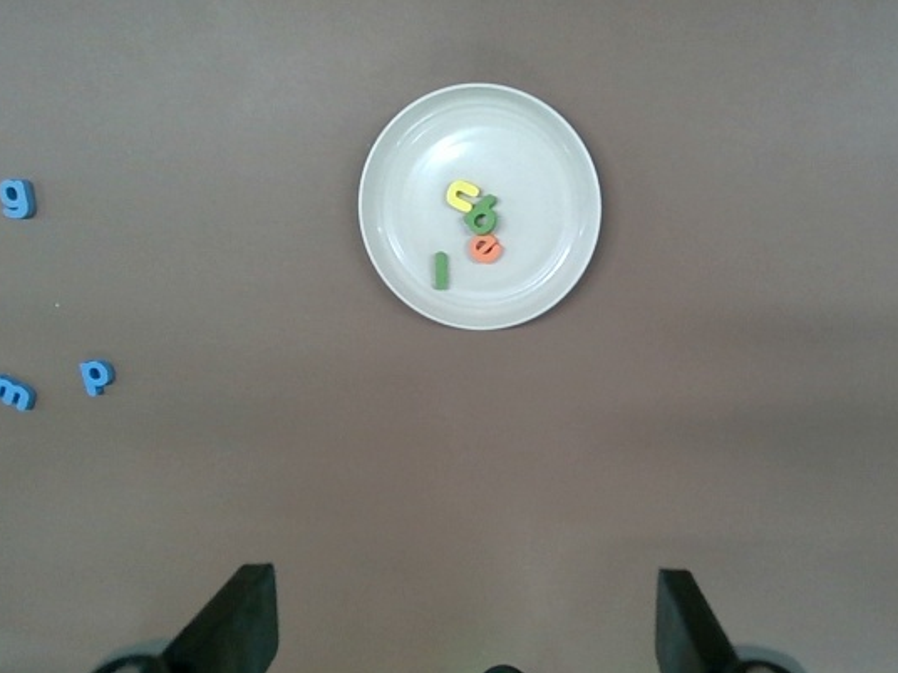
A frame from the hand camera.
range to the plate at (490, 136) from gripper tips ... 0.437 m.
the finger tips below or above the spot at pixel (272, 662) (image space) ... Above.
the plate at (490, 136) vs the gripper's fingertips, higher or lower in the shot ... Higher.
